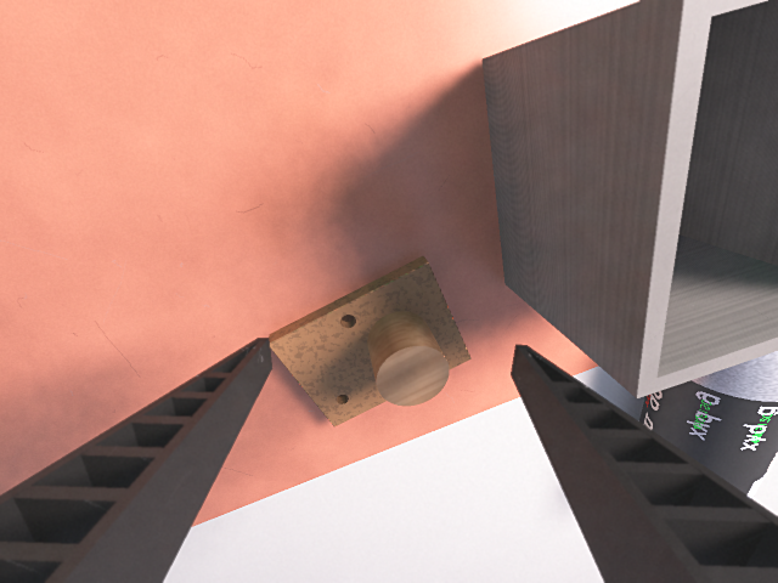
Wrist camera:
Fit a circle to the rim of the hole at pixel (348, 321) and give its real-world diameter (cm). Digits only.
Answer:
0.8
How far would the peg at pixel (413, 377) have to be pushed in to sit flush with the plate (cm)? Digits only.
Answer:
3.2
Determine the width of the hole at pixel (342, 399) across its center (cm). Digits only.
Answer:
0.7
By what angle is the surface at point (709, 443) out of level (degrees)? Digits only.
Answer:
50
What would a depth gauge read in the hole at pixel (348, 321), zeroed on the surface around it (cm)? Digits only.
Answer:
0.7
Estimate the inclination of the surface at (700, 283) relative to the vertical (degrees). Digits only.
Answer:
0
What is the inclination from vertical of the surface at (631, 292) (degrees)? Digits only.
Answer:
0
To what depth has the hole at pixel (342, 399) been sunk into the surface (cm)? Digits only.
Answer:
0.6
